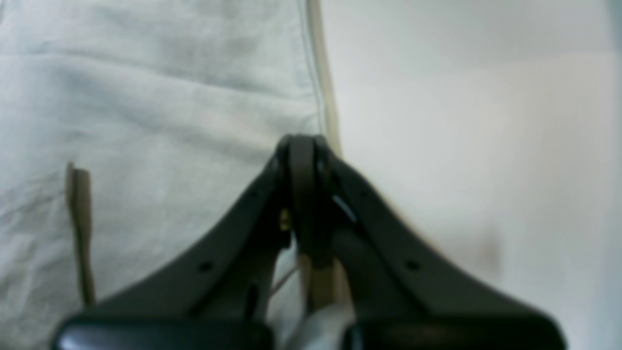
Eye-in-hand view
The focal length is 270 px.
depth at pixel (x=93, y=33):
0.145 m
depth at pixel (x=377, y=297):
0.066 m
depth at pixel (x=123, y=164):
0.139 m
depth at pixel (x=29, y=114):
0.146 m
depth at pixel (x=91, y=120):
0.144 m
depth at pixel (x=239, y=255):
0.063 m
